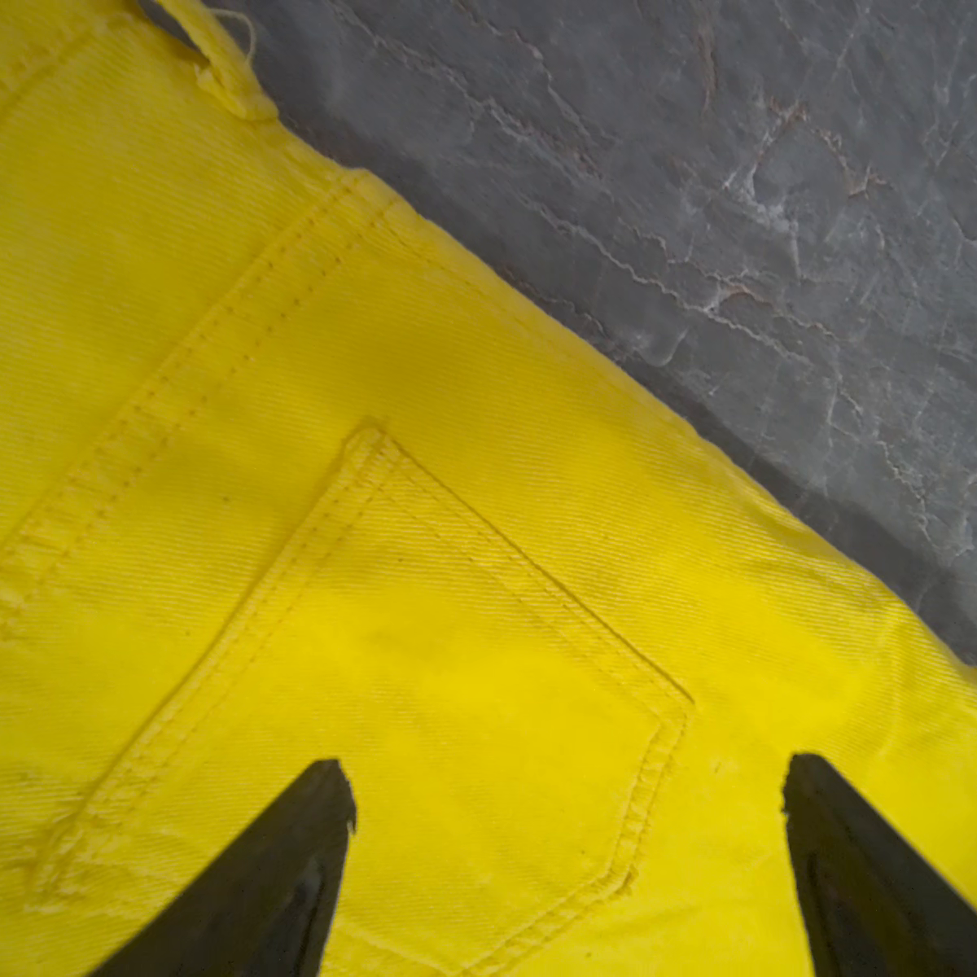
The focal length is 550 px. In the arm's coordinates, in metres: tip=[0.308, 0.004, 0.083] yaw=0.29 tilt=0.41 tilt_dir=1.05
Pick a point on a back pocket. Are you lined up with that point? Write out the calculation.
Back pocket: at (440, 676)
Spot straight below the gripper: (490, 646)
Offset right in the image ≈ -0.013 m
Offset up in the image ≈ -0.008 m
Image right, in the arm's axes = (cos(yaw), sin(yaw)) = (cos(0.29), sin(0.29)) = (0.958, 0.286)
Image up, in the arm's axes = (-sin(yaw), cos(yaw)) = (-0.286, 0.958)
Move = offset right * image right + offset up * image up = -0.013 * (0.958, 0.286) + (-0.008) * (-0.286, 0.958) = (-0.010, -0.011) m
Target = tip + move = (0.308, 0.004) + (-0.010, -0.011) = (0.298, -0.007) m
Distance to move = sqrt((-0.010)^2 + (-0.011)^2) = 0.015 m
Lined up (within 0.02 m)? 0.015 < 0.02, so yes
